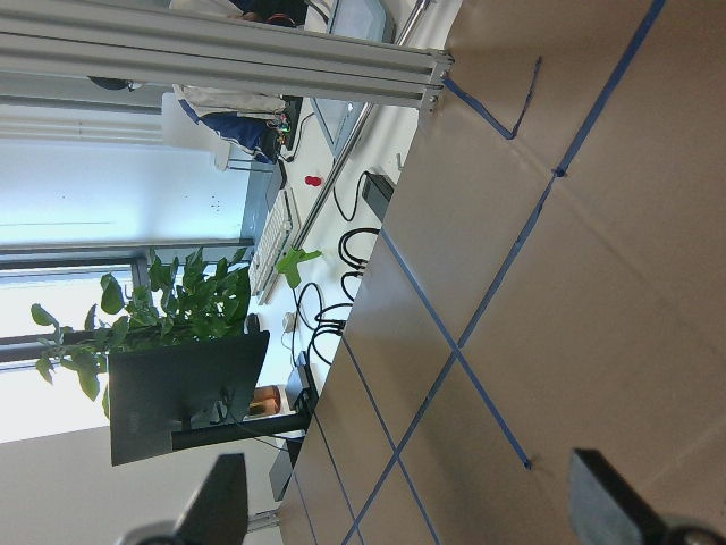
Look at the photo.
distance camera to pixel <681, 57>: 38.2 centimetres.
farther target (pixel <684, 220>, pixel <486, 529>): Pixel <486, 529>.
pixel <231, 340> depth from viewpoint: 108.5 centimetres.
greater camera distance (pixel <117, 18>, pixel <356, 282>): Pixel <356, 282>.
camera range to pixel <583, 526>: 13.5 centimetres.
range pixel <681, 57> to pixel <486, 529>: 52.0 centimetres.
